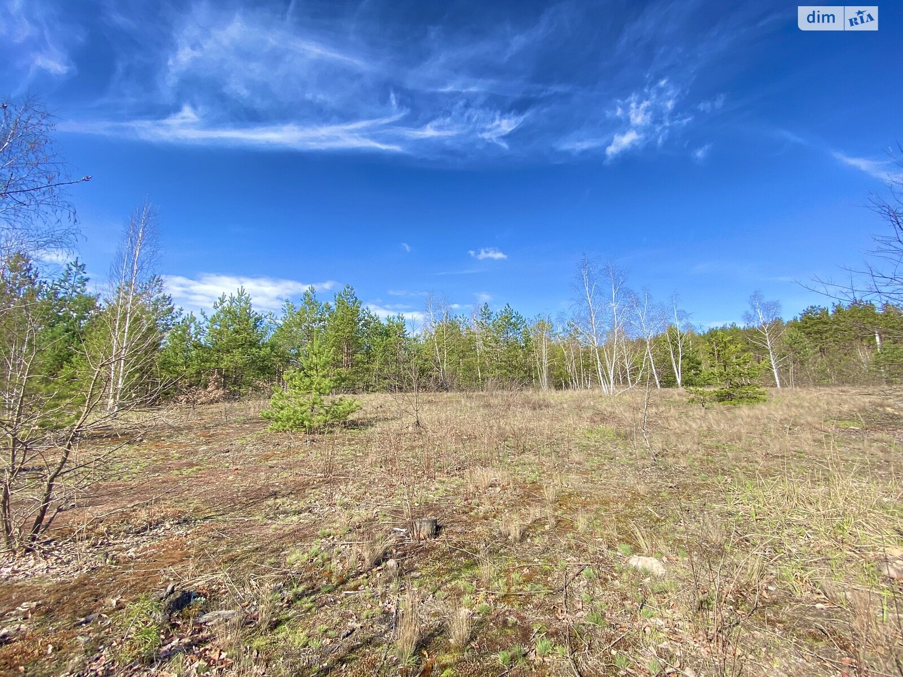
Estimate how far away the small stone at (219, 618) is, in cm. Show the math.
Opposite edges: (196, 621), (237, 612)
Real size ~ 32.8 cm
Size in the image = sqrt((237 - 196)**2 + (621 - 612)**2) = 42 px
Focal length ~ 350 px
Distance = focal length * real size / size in the image = 350 * 32.8 / 42 = 273.3 cm
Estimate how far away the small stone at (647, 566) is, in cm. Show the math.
Opposite edges: (629, 558), (665, 573)
Real size ~ 37.8 cm
Size in the image = sqrt((665 - 629)**2 + (573 - 558)**2) = 39 px
Distance = focal length * real size / size in the image = 350 * 37.8 / 39 = 339.2 cm
